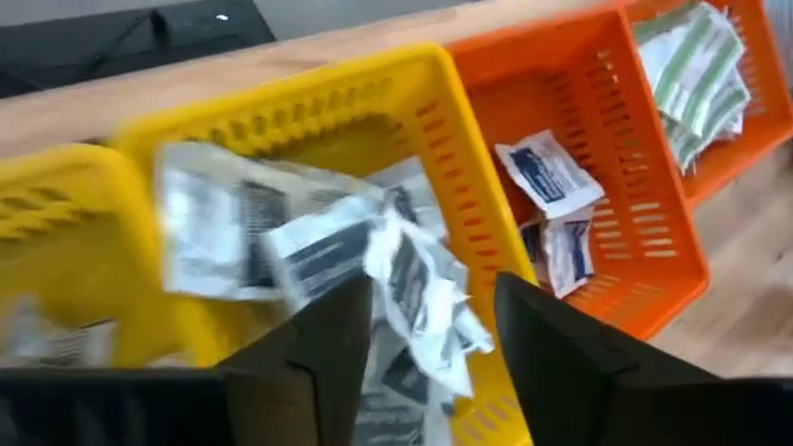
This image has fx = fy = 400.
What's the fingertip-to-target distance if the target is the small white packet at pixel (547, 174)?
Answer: 14.0 cm
